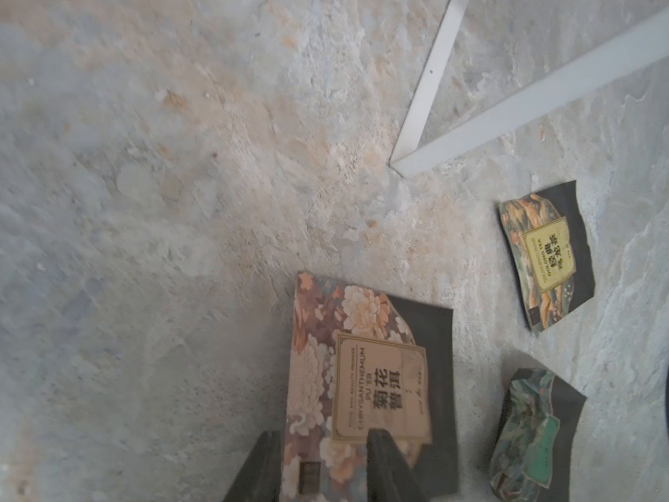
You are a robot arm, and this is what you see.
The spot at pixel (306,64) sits 14.8 cm from the camera.
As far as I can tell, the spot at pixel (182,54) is 12.2 cm from the camera.
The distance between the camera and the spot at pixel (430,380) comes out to 14.8 cm.
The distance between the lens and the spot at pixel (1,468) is 8.3 cm.
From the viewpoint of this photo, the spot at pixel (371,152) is 15.9 cm away.
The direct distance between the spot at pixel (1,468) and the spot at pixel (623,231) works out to 38.8 cm.
